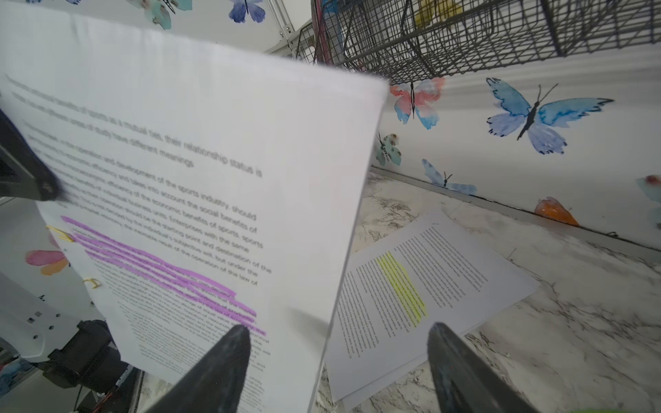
Does the document @ column 193, row 141 lie on the left-hand or right-hand side of the gripper? left
Q: in the end effector's frame, how should the end effector translate to align with the yellow paperclip @ column 65, row 235? Round it. Spell it out. left: seventeen centimetres, then up: one centimetre
How far should the end effector advance along its axis to be level with the yellow paperclip @ column 65, row 235? Round it. Spell it out. six centimetres
Find the gripper-frame vertical offset from the pointing axis to the document @ column 193, row 141. Round it. Spell it out. up: seven centimetres
Would the document @ column 193, row 141 remain out ahead of the end effector after it moves 4 centimetres forward? Reply YES or NO. NO
